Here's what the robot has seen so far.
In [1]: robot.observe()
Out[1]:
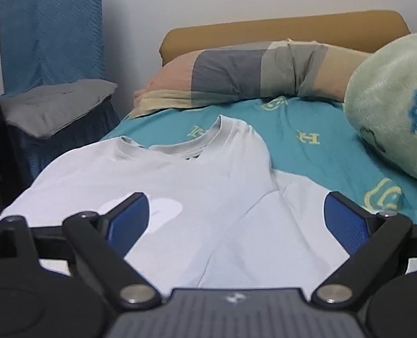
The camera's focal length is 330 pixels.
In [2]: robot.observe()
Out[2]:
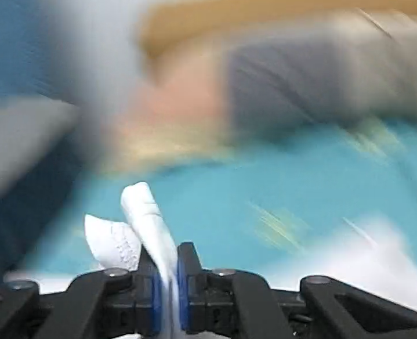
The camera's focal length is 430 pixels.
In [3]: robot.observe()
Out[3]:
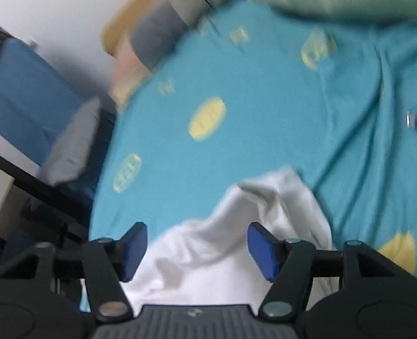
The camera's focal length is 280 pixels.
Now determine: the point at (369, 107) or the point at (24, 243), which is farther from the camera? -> the point at (24, 243)
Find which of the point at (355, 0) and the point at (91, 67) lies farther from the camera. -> the point at (91, 67)
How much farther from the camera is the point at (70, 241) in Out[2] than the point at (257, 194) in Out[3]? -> 18.8 centimetres
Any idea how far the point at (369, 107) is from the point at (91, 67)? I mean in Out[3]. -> 125.6 centimetres
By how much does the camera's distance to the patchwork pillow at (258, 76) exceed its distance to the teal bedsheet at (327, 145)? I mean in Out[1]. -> 23.0 centimetres
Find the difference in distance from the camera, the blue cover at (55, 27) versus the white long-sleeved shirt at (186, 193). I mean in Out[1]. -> 72.5 centimetres
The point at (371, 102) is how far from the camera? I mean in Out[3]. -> 21.7 centimetres
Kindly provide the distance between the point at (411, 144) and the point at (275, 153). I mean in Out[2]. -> 16.9 centimetres
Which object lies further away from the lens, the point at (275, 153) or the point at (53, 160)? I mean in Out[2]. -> the point at (53, 160)
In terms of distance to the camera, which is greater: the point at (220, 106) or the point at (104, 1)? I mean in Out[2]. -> the point at (104, 1)
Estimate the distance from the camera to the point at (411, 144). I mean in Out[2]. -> 47.5 centimetres
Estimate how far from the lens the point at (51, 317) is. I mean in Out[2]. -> 7.2 centimetres
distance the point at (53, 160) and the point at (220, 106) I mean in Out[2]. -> 50.0 centimetres
